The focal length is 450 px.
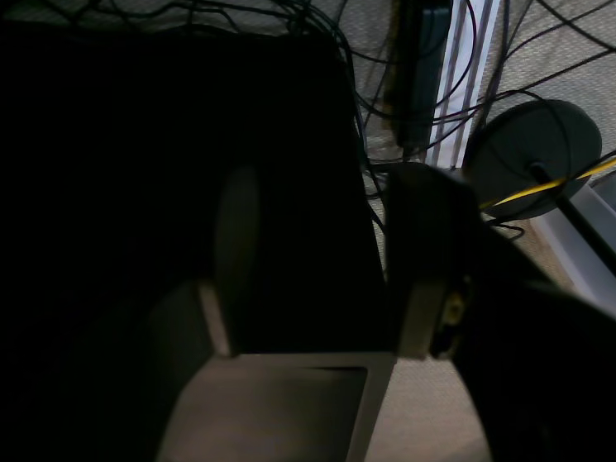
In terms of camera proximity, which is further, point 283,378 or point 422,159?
point 422,159

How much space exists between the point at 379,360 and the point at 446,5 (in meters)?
0.46

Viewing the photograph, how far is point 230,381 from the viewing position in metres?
0.26

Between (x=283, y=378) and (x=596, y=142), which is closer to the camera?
(x=283, y=378)

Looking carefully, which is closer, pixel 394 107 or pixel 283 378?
pixel 283 378

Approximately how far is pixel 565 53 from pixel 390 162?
11.58 inches

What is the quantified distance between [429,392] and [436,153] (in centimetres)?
64.6

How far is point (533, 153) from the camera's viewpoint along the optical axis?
0.71 m

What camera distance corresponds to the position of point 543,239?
74.7 centimetres

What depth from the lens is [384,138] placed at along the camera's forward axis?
67.7 centimetres

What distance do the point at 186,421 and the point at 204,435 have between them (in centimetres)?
2.2

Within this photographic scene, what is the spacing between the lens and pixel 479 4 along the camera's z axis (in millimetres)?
537

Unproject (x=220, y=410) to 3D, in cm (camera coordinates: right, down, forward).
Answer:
(-5.4, 11.1, 28.3)

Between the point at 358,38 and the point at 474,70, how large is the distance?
0.532 feet

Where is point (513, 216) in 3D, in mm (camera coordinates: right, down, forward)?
(352, -25, 748)

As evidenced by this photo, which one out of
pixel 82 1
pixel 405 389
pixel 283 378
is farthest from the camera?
pixel 405 389

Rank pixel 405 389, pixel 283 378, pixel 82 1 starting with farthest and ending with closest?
pixel 405 389, pixel 82 1, pixel 283 378

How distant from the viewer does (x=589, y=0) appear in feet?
1.90

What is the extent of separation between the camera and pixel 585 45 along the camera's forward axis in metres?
0.61

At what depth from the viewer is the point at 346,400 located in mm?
279

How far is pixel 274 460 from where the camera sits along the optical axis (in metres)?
0.33

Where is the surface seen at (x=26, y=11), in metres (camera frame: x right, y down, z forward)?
(-0.353, -0.275, 0.575)

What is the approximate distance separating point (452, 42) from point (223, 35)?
0.975 ft
